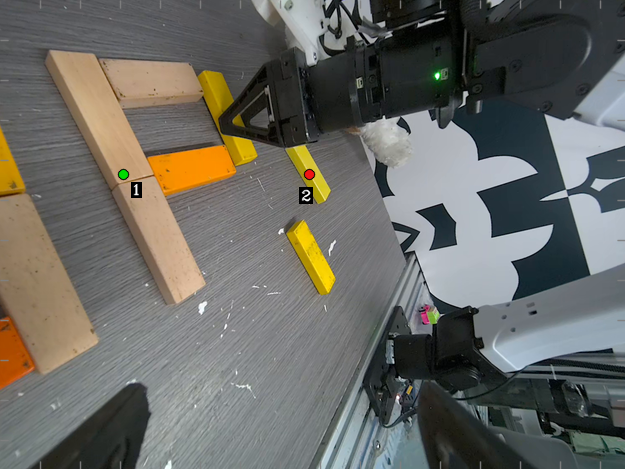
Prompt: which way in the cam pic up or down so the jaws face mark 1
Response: up

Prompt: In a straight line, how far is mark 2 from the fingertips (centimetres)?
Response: approx. 33.5 centimeters

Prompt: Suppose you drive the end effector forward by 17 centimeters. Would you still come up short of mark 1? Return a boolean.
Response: false

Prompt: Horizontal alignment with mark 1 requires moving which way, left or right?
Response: left

